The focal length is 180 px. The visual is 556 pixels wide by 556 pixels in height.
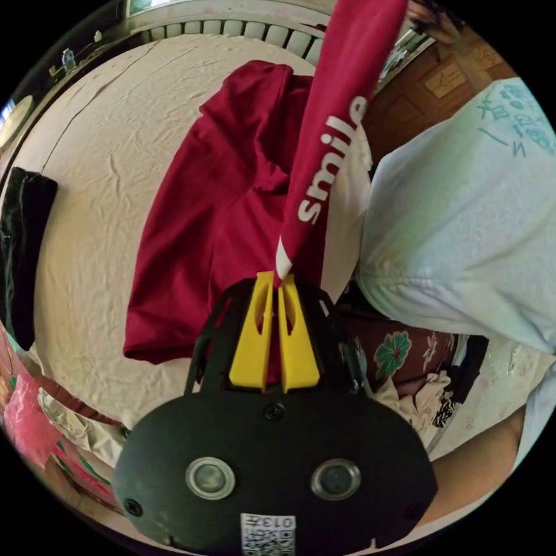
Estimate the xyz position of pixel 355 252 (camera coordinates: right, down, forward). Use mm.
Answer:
(137, -45, 291)

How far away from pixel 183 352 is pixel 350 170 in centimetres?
42.0

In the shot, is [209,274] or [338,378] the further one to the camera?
[209,274]

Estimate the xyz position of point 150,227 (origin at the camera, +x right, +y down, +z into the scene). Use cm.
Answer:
(-17.2, -6.8, 19.4)

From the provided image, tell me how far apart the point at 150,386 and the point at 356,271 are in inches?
15.53

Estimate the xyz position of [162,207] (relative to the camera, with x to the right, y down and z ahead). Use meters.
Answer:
(-0.157, -0.096, 0.198)

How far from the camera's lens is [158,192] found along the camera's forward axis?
0.20 meters

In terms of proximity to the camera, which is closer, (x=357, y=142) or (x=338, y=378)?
(x=338, y=378)

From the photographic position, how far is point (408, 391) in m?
0.47

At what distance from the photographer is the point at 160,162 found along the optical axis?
0.667 feet

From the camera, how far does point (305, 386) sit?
0.200ft

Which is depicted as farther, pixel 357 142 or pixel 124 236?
pixel 357 142

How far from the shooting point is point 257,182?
227 millimetres

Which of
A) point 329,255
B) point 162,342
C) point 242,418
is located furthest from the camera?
point 329,255

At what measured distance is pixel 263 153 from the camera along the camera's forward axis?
224mm

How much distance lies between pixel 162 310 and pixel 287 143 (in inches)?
12.27

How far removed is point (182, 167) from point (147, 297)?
18.8 cm

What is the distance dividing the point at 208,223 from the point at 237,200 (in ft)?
0.17

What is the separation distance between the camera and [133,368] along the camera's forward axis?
184mm

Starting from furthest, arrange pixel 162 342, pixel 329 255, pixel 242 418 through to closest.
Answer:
1. pixel 329 255
2. pixel 162 342
3. pixel 242 418

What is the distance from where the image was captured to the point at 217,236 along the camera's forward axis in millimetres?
212

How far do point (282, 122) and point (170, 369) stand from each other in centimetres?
43.4

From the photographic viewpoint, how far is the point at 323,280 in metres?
0.27
